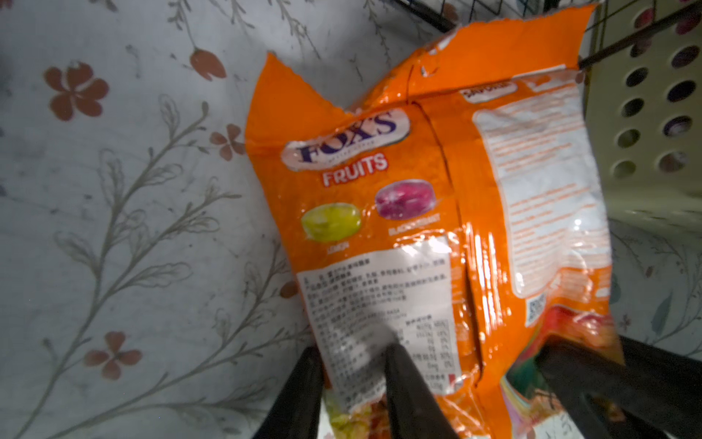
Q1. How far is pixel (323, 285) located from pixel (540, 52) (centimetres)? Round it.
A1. About 11 centimetres.

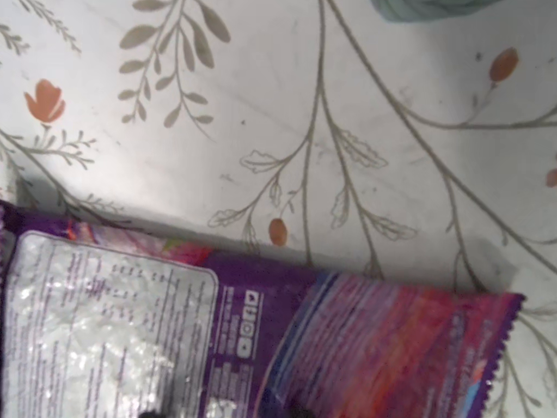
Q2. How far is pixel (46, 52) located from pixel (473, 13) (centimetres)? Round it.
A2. About 12 centimetres.

